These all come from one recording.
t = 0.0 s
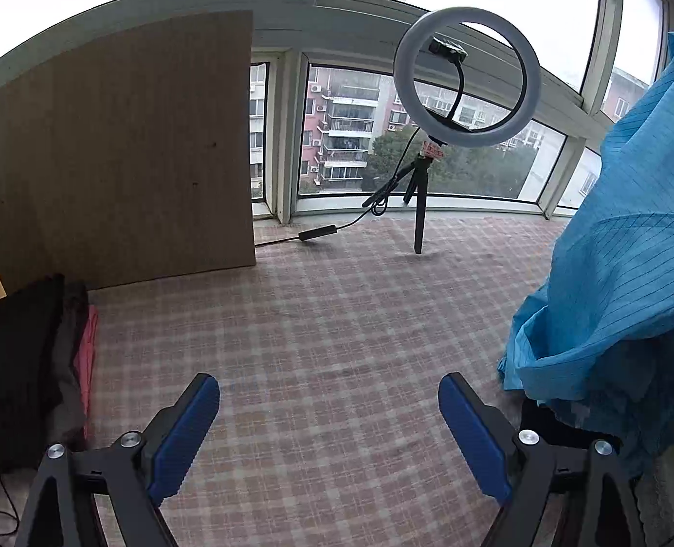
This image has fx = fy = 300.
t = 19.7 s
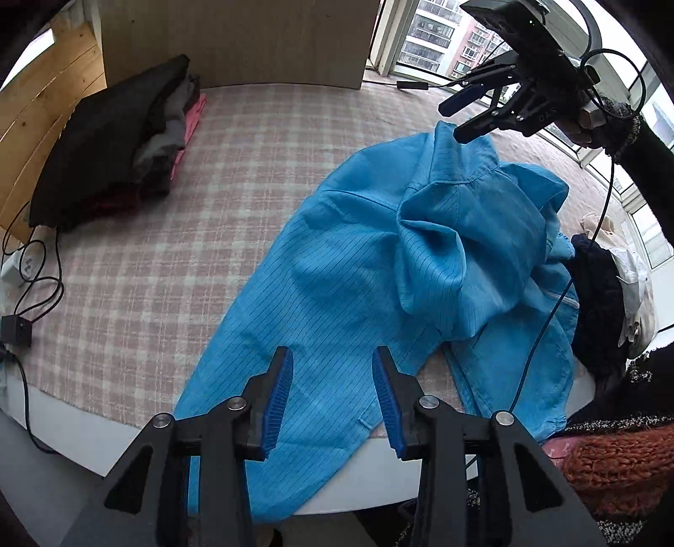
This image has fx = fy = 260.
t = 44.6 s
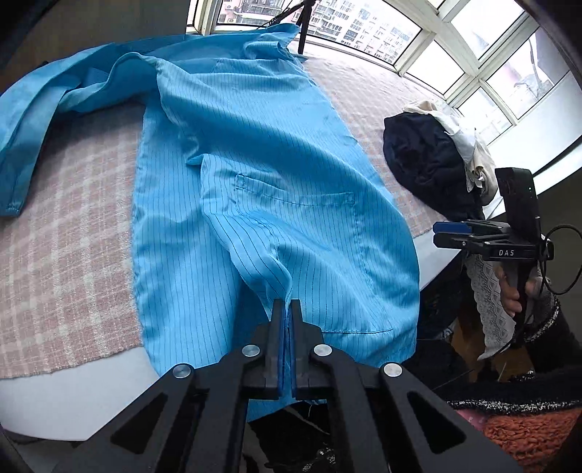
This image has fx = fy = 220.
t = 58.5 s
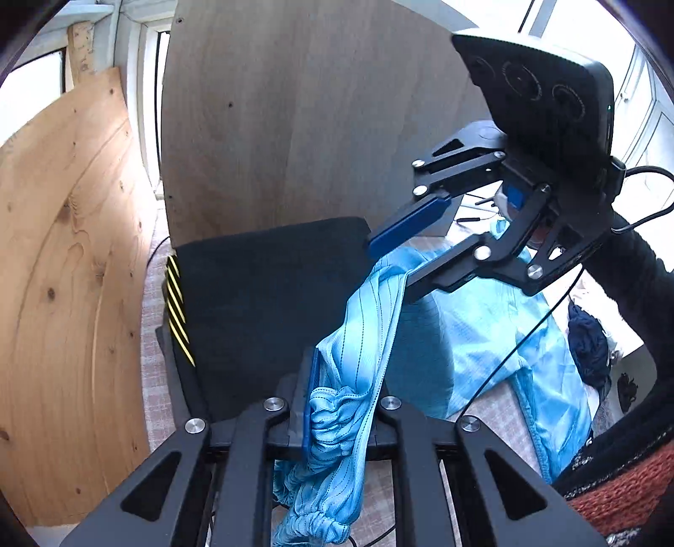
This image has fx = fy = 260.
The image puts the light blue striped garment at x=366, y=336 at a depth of 4 inches.
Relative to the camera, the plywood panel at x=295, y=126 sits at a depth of 11 inches.
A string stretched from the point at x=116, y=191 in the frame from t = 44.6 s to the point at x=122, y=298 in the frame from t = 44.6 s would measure 7 inches.
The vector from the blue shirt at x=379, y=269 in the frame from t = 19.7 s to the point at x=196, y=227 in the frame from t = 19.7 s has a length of 7 inches.
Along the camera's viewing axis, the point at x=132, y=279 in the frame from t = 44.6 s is 9 inches out.
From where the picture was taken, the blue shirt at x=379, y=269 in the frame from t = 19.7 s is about 9 inches away.
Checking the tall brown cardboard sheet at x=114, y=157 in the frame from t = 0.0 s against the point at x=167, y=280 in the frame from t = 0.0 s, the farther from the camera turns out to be the point at x=167, y=280 in the frame from t = 0.0 s.
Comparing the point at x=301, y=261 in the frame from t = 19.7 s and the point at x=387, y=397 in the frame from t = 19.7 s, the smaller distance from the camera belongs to the point at x=387, y=397 in the frame from t = 19.7 s.
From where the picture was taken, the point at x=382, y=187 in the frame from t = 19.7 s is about 10 inches away.
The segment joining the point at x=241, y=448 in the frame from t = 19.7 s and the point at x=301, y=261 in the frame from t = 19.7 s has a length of 7 inches.
